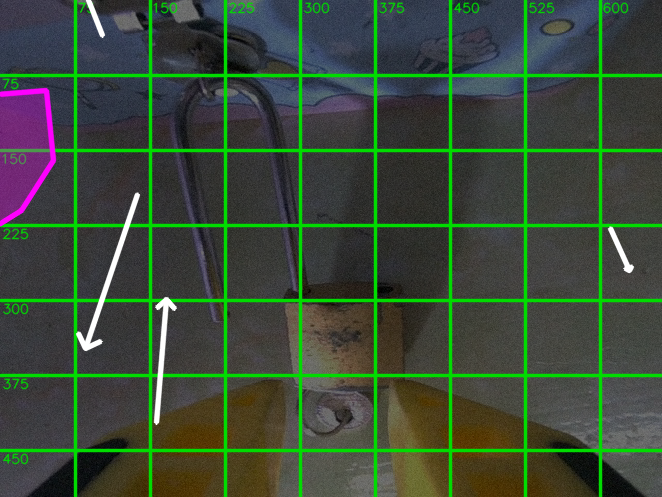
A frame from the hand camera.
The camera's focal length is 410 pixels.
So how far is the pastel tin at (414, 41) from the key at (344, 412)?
9.4 cm

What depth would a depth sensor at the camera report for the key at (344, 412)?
11.3 cm

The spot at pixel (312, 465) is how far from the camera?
11.9 cm

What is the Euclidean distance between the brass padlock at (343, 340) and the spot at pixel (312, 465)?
4.8 cm

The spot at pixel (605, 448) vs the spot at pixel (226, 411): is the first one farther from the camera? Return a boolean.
True

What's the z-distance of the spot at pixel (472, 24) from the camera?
7.3 cm

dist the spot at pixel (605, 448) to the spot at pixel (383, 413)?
5.6 cm

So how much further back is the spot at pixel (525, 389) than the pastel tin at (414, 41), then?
2.6 cm

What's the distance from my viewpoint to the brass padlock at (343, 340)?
9.8 cm

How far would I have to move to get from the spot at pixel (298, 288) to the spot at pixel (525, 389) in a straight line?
6.5 cm

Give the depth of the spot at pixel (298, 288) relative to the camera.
10.4 cm

